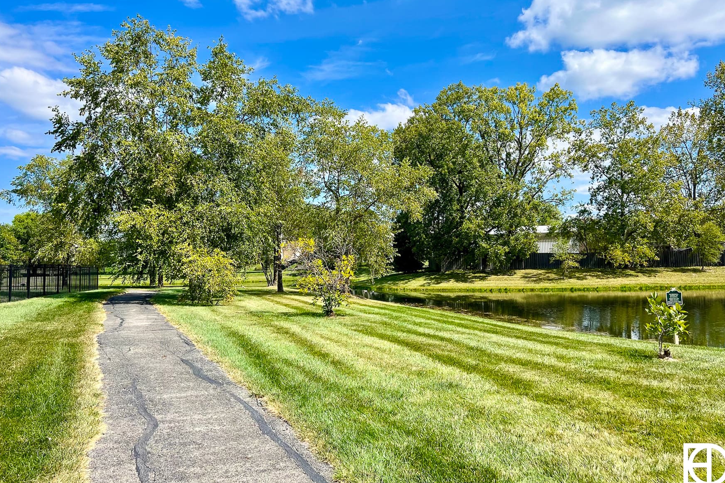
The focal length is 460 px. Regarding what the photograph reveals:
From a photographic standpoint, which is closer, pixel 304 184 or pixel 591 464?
pixel 591 464

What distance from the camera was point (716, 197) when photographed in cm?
4173

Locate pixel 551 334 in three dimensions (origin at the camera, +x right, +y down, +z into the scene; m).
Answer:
(5.13, 2.52, 12.43)

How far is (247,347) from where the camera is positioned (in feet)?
29.2

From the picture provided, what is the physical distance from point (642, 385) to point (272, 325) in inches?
341

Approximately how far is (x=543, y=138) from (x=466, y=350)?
120ft

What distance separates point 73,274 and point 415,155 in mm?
29111

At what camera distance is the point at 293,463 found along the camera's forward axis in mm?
3965

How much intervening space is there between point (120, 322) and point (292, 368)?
25.9ft

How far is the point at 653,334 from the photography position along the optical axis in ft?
44.6

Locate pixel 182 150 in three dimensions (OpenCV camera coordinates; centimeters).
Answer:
(-801, -403, 2027)

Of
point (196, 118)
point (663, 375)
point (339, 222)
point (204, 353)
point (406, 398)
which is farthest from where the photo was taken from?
point (339, 222)

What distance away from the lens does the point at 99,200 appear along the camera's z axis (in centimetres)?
2085

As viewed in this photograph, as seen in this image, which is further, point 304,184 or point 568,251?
point 568,251

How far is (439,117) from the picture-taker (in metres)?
43.7

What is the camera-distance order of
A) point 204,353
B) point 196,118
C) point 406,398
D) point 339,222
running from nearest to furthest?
point 406,398
point 204,353
point 196,118
point 339,222

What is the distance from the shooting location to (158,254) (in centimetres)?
1908

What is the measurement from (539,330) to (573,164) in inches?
1312

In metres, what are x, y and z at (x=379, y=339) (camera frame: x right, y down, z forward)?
(0.38, 2.20, 10.21)

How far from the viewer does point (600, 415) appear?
5.12 m

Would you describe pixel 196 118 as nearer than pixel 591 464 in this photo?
No

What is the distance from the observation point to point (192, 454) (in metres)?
4.18

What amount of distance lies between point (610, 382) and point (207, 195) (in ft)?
60.3
